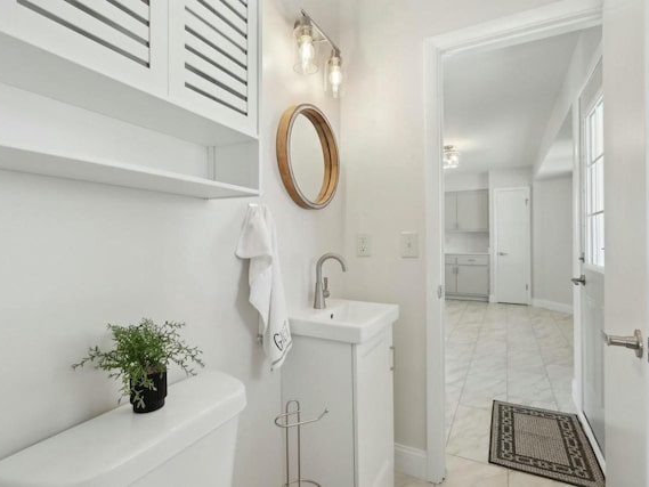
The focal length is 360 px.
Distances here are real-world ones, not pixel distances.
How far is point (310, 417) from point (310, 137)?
124 centimetres

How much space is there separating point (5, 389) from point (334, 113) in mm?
1721

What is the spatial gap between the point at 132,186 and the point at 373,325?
0.94 meters

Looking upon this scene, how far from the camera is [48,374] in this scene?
787 mm

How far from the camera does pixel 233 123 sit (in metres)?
1.01

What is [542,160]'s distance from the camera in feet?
15.1

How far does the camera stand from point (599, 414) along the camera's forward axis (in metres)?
1.84

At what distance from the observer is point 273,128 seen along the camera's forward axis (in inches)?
59.4

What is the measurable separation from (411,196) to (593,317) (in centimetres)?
124

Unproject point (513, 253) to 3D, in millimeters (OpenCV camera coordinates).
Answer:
(3294, 179, 6214)

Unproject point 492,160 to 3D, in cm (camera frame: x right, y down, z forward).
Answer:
(271, -134, 577)

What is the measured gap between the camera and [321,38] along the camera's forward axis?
1722 millimetres

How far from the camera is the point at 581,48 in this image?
7.34 ft

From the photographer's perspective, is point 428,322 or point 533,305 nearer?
point 428,322

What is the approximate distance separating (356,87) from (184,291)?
142 cm

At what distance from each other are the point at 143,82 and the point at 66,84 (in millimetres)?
140

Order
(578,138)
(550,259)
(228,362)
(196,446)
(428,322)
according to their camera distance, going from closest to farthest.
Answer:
(196,446), (228,362), (428,322), (578,138), (550,259)

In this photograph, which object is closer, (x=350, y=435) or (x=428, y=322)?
(x=350, y=435)

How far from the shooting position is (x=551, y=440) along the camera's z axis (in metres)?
2.02

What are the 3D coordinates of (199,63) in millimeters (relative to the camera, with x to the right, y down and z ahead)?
(-312, -450, 908)

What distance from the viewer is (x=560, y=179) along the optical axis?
567 centimetres

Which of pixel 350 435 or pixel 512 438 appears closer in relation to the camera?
pixel 350 435

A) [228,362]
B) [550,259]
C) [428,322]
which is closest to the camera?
[228,362]
